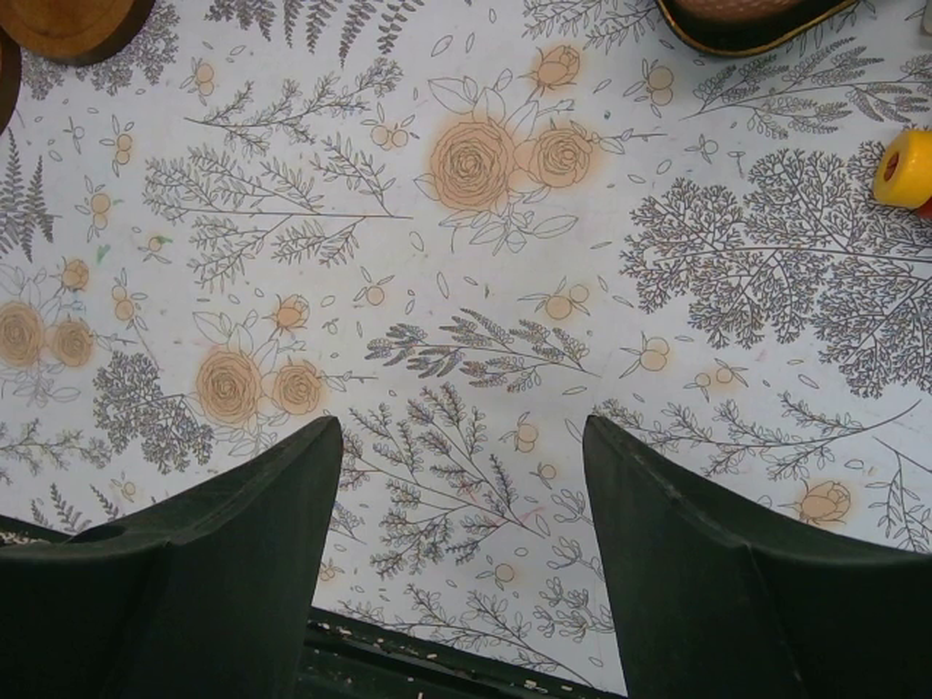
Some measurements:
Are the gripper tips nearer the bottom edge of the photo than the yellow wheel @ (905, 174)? Yes.
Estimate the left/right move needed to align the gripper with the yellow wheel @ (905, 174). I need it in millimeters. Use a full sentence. I need to move sideways to line up with the yellow wheel @ (905, 174), and the move is 159 millimeters to the right.
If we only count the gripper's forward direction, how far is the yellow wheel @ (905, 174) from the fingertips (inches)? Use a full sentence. The approach-axis offset between the TCP and the yellow wheel @ (905, 174) is 4.0 inches.
